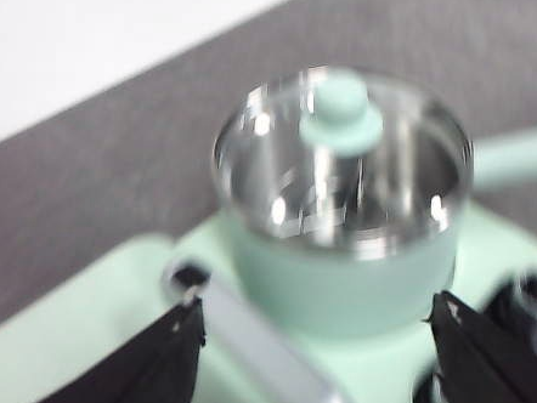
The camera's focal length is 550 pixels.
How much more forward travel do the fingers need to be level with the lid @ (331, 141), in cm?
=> Approx. 19.6 centimeters
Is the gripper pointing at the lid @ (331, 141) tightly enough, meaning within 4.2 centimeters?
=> Yes
